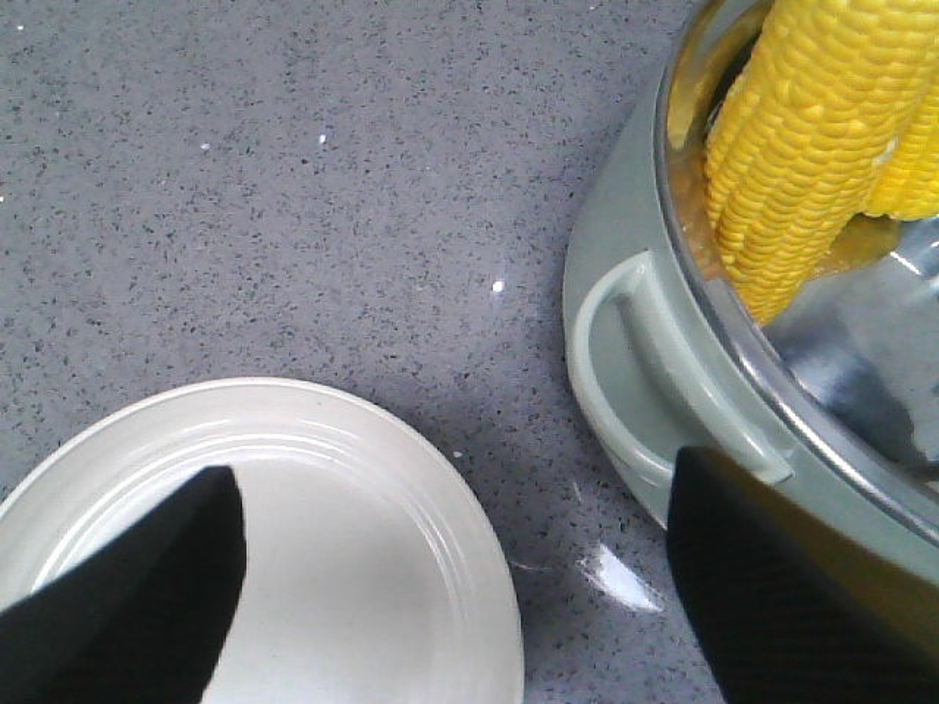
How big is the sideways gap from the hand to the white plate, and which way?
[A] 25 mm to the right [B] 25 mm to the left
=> [B] 25 mm to the left
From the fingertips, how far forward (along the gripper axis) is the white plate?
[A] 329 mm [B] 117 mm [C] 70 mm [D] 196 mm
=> [B] 117 mm
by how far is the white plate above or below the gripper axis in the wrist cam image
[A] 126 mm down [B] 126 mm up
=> [A] 126 mm down
